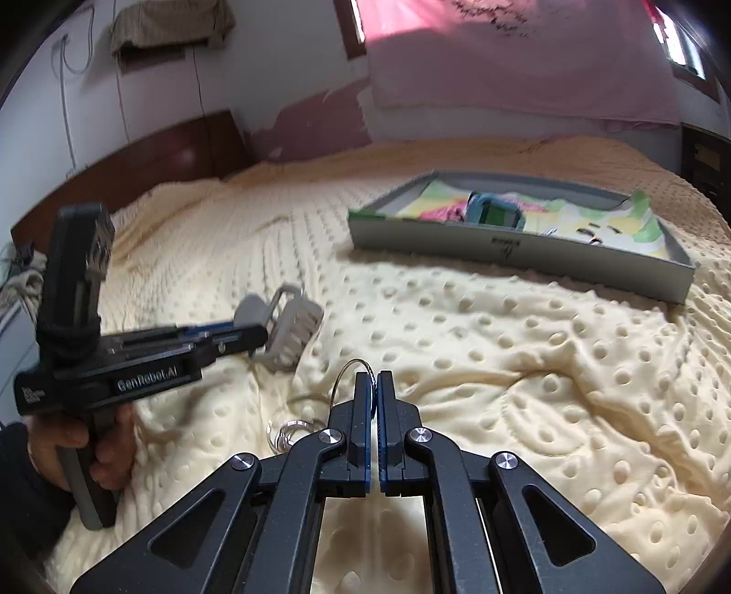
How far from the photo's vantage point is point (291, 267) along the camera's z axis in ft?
0.954

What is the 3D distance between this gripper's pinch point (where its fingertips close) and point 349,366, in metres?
0.036

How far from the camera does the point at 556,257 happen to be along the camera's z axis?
0.584 ft

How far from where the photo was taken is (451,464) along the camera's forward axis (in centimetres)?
6.0

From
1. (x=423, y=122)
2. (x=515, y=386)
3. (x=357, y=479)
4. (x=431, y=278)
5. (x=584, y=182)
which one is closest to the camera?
(x=357, y=479)

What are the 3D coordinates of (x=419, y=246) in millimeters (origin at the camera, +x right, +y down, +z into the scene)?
(47, -56, 250)

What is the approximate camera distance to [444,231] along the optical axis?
226 millimetres

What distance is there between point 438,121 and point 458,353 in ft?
3.820

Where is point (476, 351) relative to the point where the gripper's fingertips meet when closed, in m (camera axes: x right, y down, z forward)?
(0.059, -0.013, 0.016)

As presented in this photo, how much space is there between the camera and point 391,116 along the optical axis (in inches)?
40.72

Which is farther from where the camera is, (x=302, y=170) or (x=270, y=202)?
(x=302, y=170)

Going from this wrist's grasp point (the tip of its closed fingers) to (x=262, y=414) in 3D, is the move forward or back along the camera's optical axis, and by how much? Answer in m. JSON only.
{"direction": "forward", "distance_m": 0.023}

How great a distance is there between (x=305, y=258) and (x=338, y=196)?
0.239 meters

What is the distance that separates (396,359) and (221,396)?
11.2 cm

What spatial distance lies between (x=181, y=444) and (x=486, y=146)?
1.132 m

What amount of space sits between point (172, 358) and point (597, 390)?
20.9cm

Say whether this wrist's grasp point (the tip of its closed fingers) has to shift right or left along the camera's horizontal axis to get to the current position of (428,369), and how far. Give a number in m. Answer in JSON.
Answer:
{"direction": "right", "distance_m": 0.030}

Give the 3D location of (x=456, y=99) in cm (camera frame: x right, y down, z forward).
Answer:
(35.3, -83.1, 84.7)

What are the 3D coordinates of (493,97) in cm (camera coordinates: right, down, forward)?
(48.0, -80.9, 76.7)

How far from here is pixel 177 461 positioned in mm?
111

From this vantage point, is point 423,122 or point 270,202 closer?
point 270,202

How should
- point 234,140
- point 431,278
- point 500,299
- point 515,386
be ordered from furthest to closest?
1. point 234,140
2. point 431,278
3. point 500,299
4. point 515,386

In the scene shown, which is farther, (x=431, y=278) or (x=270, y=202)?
(x=270, y=202)

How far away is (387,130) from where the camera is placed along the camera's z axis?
109.3 cm

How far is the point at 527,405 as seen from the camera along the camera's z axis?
0.114m

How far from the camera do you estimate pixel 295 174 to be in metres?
1.151

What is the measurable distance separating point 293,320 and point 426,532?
153 millimetres
